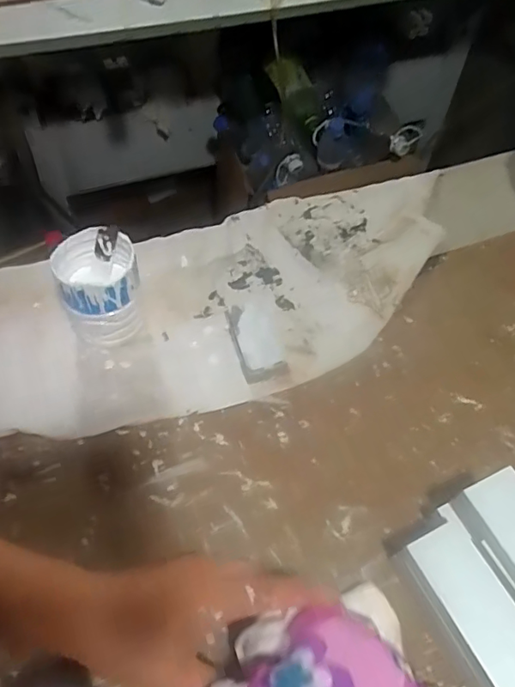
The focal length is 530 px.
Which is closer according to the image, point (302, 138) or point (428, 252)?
point (428, 252)

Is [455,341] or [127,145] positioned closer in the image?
[455,341]

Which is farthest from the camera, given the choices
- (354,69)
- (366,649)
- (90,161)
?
(90,161)

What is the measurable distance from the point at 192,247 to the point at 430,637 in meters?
0.382

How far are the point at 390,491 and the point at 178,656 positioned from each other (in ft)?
0.621

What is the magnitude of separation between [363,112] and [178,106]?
440 mm

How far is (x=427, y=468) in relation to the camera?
0.417m

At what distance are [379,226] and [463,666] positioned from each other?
0.394 m

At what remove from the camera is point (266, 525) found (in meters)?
0.388

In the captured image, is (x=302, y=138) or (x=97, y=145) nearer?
(x=302, y=138)

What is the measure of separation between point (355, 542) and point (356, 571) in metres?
0.020

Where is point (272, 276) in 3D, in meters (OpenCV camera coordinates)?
(0.015, -0.066, 0.525)

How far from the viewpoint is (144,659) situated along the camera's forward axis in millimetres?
302

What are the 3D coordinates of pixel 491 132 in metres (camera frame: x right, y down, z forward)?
(0.540, -0.487, 1.233)

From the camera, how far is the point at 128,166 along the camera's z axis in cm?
147.1

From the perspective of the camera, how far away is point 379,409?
1.458ft

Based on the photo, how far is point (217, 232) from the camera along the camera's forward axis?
54.2cm

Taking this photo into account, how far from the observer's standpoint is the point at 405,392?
0.455 m

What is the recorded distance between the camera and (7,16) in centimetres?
91.9

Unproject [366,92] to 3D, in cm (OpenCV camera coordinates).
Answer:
(24.7, -57.1, 121.4)

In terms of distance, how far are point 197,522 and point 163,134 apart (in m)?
1.201

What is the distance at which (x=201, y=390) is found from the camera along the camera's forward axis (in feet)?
1.451

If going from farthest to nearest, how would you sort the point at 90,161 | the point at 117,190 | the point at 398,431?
1. the point at 117,190
2. the point at 90,161
3. the point at 398,431
